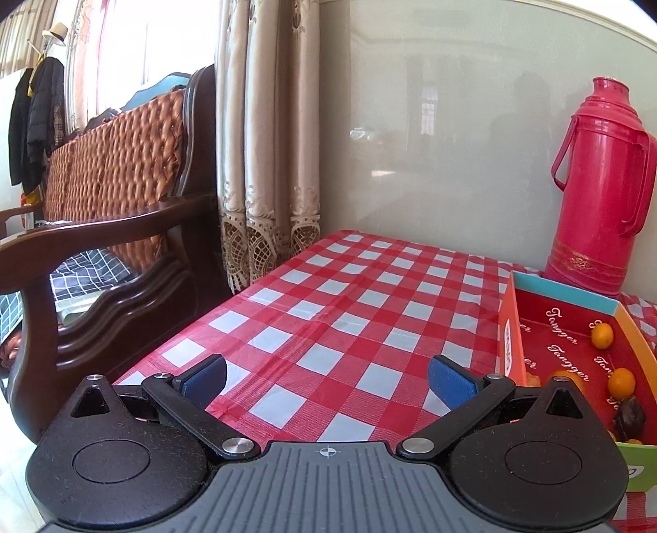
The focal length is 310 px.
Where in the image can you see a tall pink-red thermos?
(600, 185)

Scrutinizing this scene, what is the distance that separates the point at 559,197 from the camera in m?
0.426

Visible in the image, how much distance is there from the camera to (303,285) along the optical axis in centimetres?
38.9

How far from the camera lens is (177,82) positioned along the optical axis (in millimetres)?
612

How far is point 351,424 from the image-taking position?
20.1cm

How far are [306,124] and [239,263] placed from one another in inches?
12.17

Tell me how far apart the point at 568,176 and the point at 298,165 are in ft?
1.590

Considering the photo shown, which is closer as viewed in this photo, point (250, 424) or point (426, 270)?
point (250, 424)

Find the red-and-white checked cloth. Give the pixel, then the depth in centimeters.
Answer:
(349, 312), 33.4 centimeters

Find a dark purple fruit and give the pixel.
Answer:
[628, 418]

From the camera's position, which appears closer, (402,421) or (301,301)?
(402,421)

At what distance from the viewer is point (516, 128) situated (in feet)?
1.381

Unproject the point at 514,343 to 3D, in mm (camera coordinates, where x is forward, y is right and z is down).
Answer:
(208, 147, 47)

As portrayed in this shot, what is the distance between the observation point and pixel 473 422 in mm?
67

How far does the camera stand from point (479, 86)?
0.421 metres

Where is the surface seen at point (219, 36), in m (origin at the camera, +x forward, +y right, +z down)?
(0.466, -0.234, -0.528)

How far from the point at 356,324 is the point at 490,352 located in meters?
0.141

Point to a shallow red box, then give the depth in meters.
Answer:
[567, 340], 0.276 meters

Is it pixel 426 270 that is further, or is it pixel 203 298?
pixel 203 298

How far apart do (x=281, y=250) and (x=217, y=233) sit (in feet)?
0.566

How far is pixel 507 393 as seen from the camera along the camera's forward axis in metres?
0.078

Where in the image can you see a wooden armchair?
(107, 246)
